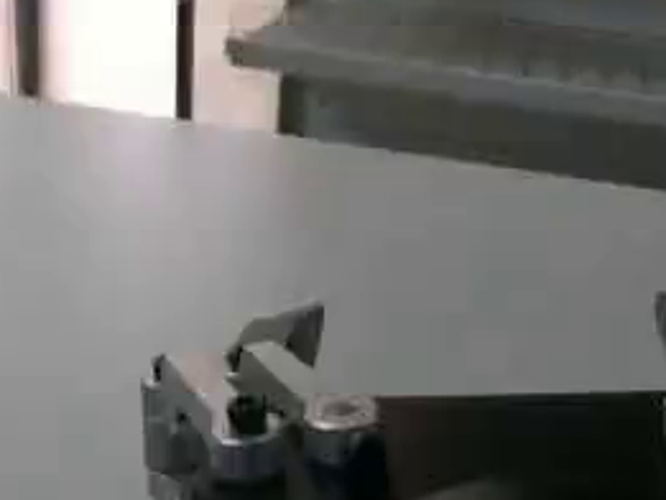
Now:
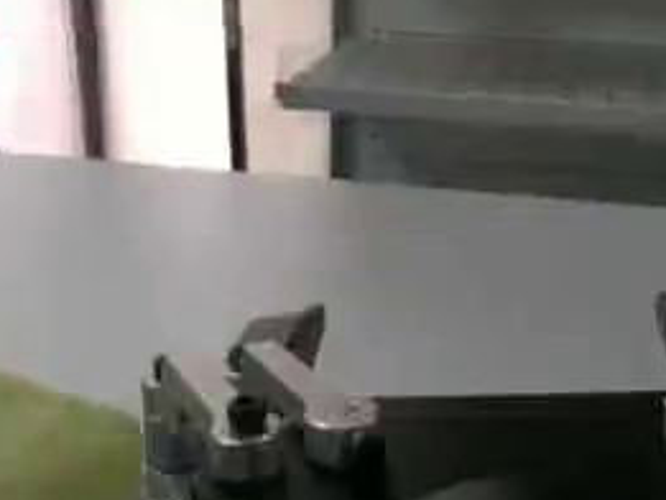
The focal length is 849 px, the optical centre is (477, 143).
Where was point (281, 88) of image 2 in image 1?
[233, 44]
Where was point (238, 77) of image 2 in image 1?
[188, 29]
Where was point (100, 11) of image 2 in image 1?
out of view
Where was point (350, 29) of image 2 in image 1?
out of view
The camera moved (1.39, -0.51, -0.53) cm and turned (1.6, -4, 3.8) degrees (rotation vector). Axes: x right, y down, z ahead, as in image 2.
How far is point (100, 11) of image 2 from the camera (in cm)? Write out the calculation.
In image 1: out of view, so can't triangulate
Depth by eye ≈ 190.3 cm
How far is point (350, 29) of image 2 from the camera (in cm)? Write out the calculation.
In image 1: out of view, so can't triangulate
Depth by eye ≈ 155.2 cm
